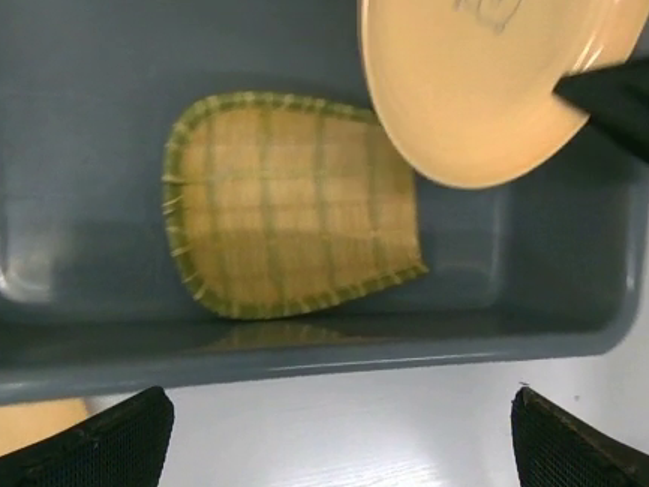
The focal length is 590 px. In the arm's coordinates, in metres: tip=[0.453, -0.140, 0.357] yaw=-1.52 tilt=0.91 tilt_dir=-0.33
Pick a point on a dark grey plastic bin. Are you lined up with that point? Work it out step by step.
Dark grey plastic bin: pixel (39, 80)
Where the gripper would land if lowered straight down: (180, 331)
Offset right in the image ≈ -0.082 m
Offset up in the image ≈ 0.170 m
Image right, in the arm's axes = (cos(yaw), sin(yaw)) = (cos(-1.52), sin(-1.52)) = (0.051, -0.999)
Image up, in the arm's axes = (-sin(yaw), cos(yaw)) = (0.999, 0.051)
Move = offset right × image right + offset up × image up = -0.082 × (0.051, -0.999) + 0.170 × (0.999, 0.051) = (0.166, 0.091) m
New position = tip + move = (0.453, -0.140) + (0.166, 0.091) = (0.619, -0.049) m
Length of the move = √(0.166² + 0.091²) = 0.189 m
Lined up (within 0.02 m)? 0.189 ≥ 0.02, so no
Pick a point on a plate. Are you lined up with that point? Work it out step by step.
Plate: pixel (469, 45)
Where the gripper would land if lowered straight down: (180, 331)
Offset right in the image ≈ 0.141 m
Offset up in the image ≈ 0.165 m
Image right, in the arm's axes = (cos(yaw), sin(yaw)) = (cos(-1.52), sin(-1.52)) = (0.051, -0.999)
Image up, in the arm's axes = (-sin(yaw), cos(yaw)) = (0.999, 0.051)
Move = offset right × image right + offset up × image up = 0.141 × (0.051, -0.999) + 0.165 × (0.999, 0.051) = (0.172, -0.132) m
New position = tip + move = (0.453, -0.140) + (0.172, -0.132) = (0.625, -0.272) m
Length of the move = √(0.172² + (-0.132)²) = 0.217 m
Lined up (within 0.02 m)? 0.217 ≥ 0.02, so no
